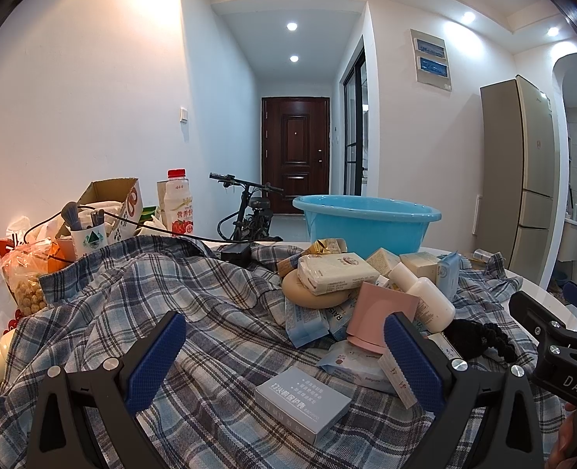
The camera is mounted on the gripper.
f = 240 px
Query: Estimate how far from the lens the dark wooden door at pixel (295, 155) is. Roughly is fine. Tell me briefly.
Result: I'd say 4003 millimeters.
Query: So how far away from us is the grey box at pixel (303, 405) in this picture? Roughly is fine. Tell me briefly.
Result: It's 143 millimeters away.
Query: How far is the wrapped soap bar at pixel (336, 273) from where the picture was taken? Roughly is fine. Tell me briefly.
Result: Depth: 231 millimeters.
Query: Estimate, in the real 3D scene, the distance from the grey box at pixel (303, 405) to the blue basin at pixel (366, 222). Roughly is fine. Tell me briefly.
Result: It's about 272 millimeters.
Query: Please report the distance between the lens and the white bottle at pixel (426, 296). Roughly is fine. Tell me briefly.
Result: Its depth is about 211 millimeters.
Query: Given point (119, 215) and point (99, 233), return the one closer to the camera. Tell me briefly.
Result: Point (99, 233) is closer.
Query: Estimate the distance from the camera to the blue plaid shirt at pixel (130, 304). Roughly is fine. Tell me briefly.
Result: It's 217 millimeters away.
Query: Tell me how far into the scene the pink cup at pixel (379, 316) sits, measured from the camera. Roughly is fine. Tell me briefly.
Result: It's 208 millimeters away.
